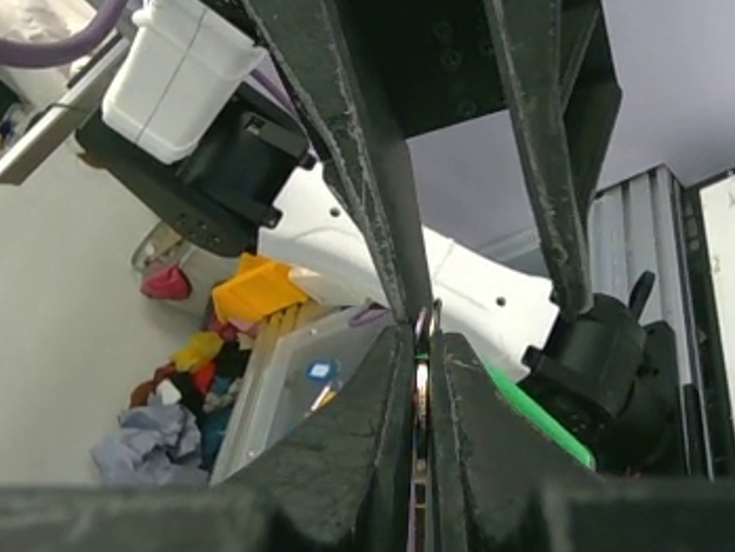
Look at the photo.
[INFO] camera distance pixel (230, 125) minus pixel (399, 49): 317 millimetres
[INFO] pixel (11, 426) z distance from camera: 2368 millimetres
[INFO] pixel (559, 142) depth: 152 millimetres
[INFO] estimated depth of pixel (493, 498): 74 millimetres
